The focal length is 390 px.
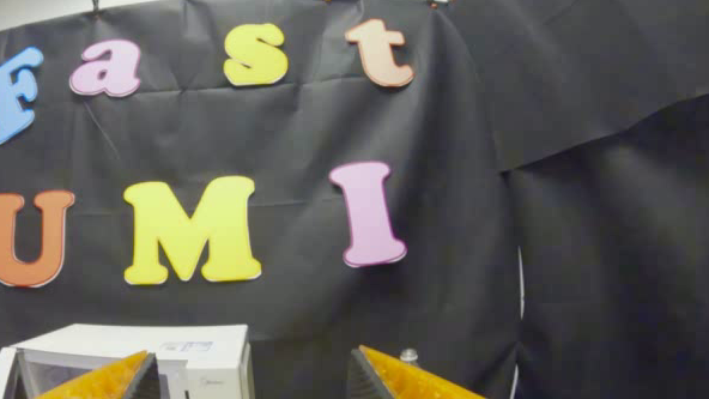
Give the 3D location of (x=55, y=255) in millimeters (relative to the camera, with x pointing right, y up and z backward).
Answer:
(-761, -171, -761)

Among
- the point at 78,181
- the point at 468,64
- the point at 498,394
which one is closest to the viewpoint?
the point at 78,181

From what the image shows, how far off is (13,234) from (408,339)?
3.713 feet

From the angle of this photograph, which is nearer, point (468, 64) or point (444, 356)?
point (444, 356)

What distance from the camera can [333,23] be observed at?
3.852 ft

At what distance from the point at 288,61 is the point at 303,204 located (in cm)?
50.5

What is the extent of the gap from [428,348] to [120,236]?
35.36 inches

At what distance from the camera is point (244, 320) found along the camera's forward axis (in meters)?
0.884

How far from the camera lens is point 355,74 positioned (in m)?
1.126

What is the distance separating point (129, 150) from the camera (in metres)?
0.900

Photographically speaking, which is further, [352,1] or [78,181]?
[352,1]

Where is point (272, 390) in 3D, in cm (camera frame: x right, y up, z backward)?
(-17.7, -55.4, -85.5)

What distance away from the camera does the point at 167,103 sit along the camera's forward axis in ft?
3.136

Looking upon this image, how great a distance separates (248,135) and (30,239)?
27.35 inches

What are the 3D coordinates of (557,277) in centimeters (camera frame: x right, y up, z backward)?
(55.0, -21.6, -88.7)

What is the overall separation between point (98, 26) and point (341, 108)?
2.817 ft

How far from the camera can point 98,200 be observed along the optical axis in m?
0.842

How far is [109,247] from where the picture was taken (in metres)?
0.825

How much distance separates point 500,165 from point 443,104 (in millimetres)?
269

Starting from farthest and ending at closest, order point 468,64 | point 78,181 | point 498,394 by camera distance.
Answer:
point 468,64, point 498,394, point 78,181

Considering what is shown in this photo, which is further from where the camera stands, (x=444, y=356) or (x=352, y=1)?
(x=352, y=1)

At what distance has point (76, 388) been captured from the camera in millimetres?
88

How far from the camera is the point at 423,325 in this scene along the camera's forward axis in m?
0.993
